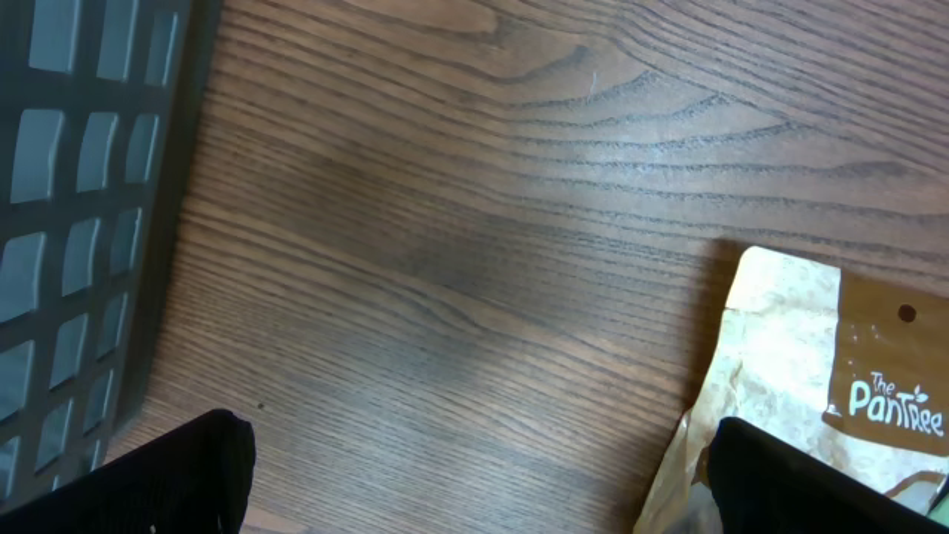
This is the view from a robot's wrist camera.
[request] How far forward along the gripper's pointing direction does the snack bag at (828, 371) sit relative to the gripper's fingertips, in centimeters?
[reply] 10.2
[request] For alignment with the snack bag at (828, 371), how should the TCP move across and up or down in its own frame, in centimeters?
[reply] 15.9 right and 6.4 down
